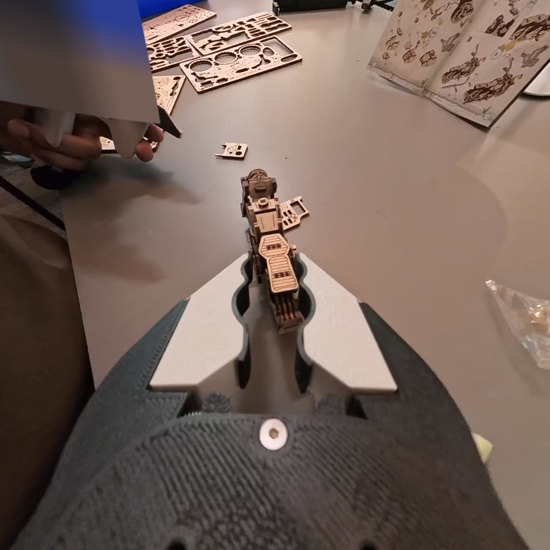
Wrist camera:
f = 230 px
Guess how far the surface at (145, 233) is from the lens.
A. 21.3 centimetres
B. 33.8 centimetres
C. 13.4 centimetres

A

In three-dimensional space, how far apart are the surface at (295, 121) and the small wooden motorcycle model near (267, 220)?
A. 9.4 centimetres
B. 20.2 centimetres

B

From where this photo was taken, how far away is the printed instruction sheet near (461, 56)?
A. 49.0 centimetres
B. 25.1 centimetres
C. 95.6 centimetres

B

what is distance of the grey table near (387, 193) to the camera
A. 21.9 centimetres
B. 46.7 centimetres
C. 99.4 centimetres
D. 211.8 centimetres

A

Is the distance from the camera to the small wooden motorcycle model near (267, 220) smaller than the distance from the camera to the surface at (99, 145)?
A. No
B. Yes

B

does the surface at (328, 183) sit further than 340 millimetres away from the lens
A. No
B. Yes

A

